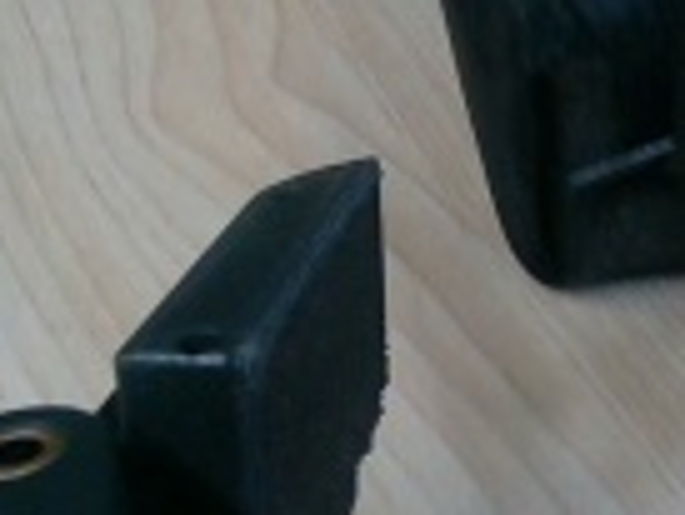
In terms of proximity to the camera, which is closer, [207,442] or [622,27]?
[207,442]

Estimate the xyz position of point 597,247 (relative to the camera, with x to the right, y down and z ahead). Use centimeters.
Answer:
(4.3, -0.2, 17.8)

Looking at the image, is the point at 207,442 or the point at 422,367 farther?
the point at 422,367

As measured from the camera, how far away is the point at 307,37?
0.789 ft

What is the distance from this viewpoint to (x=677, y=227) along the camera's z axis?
0.571 ft

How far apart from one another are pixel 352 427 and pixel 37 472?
29 mm

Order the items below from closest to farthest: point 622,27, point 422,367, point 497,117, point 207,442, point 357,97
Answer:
point 207,442
point 622,27
point 497,117
point 422,367
point 357,97

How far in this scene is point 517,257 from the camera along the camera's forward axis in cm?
19.3

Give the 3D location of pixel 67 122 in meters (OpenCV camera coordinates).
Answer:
(-0.053, -0.028, 0.234)

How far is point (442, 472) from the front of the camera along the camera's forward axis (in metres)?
0.18

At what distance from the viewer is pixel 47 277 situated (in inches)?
8.29

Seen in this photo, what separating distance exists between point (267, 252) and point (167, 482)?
0.02 m

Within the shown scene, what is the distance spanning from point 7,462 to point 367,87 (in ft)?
0.54

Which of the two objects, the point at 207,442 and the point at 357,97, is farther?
the point at 357,97

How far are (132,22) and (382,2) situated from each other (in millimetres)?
54

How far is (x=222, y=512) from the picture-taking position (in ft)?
0.24

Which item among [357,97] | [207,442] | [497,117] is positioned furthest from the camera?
[357,97]

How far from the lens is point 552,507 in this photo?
0.17 meters

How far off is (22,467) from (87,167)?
0.16m

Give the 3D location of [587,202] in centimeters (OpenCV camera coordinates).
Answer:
(3.9, -0.9, 16.8)

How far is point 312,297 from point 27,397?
4.97 inches

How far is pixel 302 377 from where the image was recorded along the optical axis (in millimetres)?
80

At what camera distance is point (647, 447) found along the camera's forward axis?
173 millimetres
